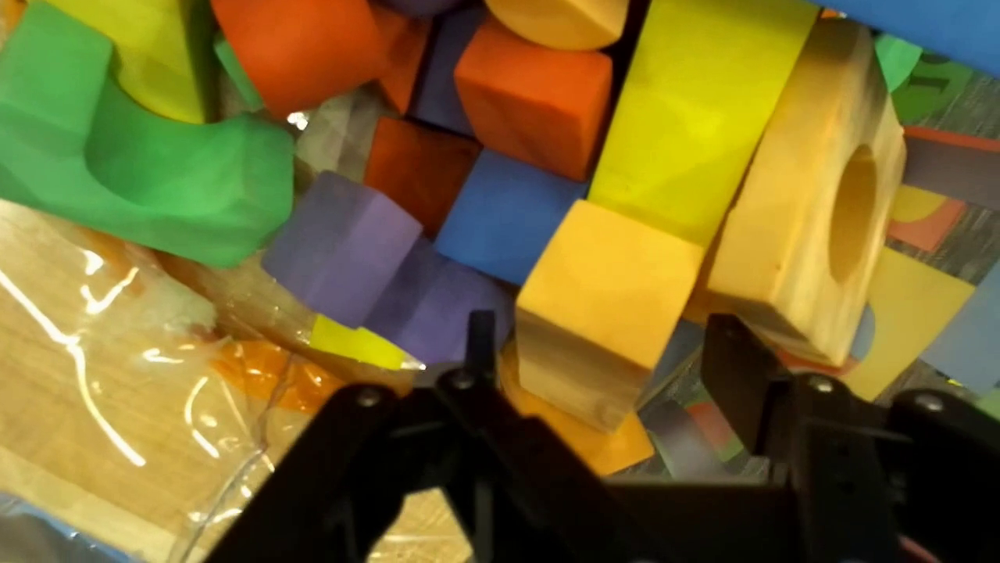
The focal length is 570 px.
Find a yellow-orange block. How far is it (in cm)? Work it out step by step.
Location: (602, 298)
Edges: (529, 277), (665, 345)
Apparent size = √((665 − 529)² + (345 − 277)²) = 152 px
True size ≈ 3.6 cm
Depth = focal length × true size / apparent size = 570 × 3.6 / 152 = 13.5 cm
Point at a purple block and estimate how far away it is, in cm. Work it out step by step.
Location: (341, 245)
Edges: (304, 303), (376, 192)
Apparent size = √((376 − 304)² + (303 − 192)²) = 132 px
True size ≈ 3.7 cm
Depth = focal length × true size / apparent size = 570 × 3.7 / 132 = 16.0 cm
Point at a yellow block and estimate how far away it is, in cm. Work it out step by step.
Location: (720, 45)
Edges: (629, 73), (763, 127)
Apparent size = √((763 − 629)² + (127 − 73)²) = 144 px
True size ≈ 3.3 cm
Depth = focal length × true size / apparent size = 570 × 3.3 / 144 = 13.1 cm
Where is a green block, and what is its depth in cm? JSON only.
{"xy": [165, 182], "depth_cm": 16.9}
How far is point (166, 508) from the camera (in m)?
0.245
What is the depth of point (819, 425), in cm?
10.0
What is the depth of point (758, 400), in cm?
13.2
